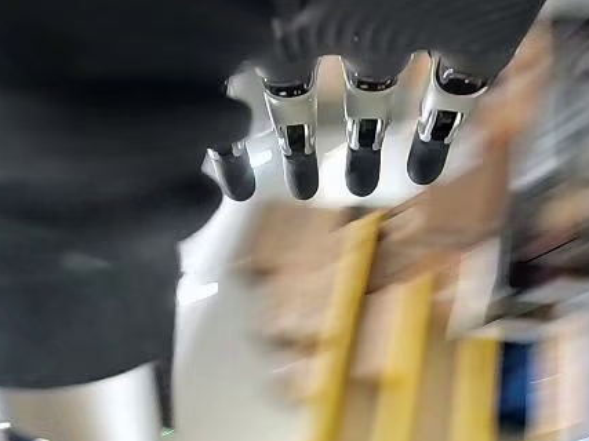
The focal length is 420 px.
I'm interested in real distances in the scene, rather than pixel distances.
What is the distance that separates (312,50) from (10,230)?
0.171 feet

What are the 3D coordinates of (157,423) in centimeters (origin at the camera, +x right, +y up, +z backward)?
(-3.0, -4.4, -9.1)

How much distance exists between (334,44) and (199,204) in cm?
3.4

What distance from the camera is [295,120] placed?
0.457 ft

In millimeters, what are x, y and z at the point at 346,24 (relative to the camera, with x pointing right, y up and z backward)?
(8, 29, -64)

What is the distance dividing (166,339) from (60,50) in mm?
57

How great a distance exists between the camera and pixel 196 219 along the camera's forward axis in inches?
2.78

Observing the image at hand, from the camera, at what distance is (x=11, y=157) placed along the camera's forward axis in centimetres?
5.3

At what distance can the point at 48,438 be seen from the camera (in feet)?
0.288

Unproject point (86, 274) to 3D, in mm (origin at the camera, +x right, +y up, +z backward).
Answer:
(-33, -9, -70)

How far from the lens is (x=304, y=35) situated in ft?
0.215

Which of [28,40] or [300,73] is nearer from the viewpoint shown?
[28,40]

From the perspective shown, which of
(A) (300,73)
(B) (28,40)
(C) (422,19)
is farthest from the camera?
(A) (300,73)

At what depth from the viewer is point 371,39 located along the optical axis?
7.0 centimetres

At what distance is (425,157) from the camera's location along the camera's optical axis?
174 millimetres

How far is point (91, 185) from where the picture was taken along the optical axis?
0.060 meters

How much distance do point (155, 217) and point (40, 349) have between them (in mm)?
31

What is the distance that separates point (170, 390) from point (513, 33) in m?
0.102

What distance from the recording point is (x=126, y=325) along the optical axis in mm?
75

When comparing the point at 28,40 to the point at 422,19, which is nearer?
the point at 28,40

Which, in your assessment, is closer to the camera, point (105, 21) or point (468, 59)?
point (105, 21)

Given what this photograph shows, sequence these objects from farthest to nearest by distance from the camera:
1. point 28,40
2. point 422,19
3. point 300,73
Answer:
point 300,73
point 422,19
point 28,40
